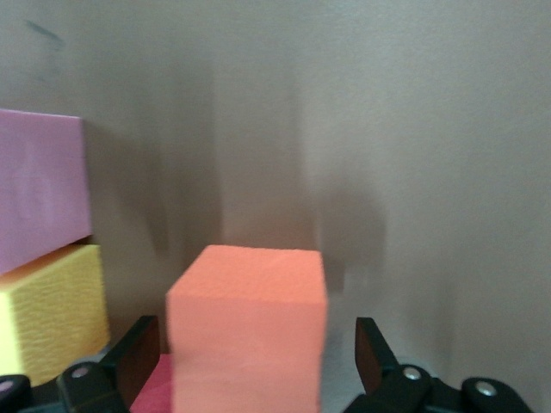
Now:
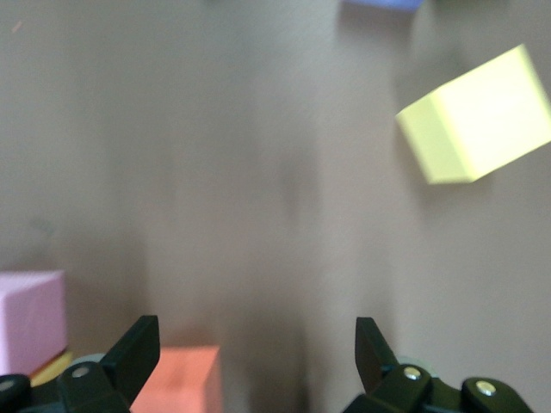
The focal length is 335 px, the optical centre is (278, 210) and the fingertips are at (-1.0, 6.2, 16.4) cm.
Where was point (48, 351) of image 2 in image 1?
[61, 238]
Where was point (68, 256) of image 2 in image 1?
[88, 90]
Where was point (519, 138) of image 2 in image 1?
out of view
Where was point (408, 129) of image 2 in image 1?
out of view
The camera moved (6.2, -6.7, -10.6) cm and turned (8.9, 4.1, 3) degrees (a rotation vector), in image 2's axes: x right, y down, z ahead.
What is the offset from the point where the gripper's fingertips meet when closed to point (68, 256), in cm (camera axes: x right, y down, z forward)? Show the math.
Match in image 1: (88, 90)
Lens distortion: small
Without the rotation = (88, 90) rotated by (-8.9, -4.1, -3) degrees = (59, 153)
Parallax in y = 153 - 256 = -103 px
Pixels from centre = 153 - 210 = -57 px
Depth = (focal length * move down - pixels from centre * move ahead) / parallax = (335 * (-6.7) - (-57) * (-10.6)) / (-103) = (-2244.5 - 604.2) / (-103) = -2848.7 / (-103) = 27.7 cm
Right of the camera: about -17.6 cm
Down from the camera: about 3.9 cm
From the fingertips = (right, down, depth) - fingertips = (-17.6, 3.9, 27.7) - (-1.0, 6.2, 16.4) = (-16.6, -2.3, 11.3) cm
Between the fingers? no
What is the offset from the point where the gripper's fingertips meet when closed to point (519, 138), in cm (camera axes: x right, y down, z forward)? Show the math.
Match in image 1: out of view, so can't triangulate
Estimated depth: about 20.8 cm
Right of the camera: about 15.2 cm
Down from the camera: about -4.5 cm
From the fingertips = (right, down, depth) - fingertips = (15.2, -4.5, 20.8) - (-1.0, 6.2, 16.4) = (16.2, -10.7, 4.4) cm
Between the fingers? no
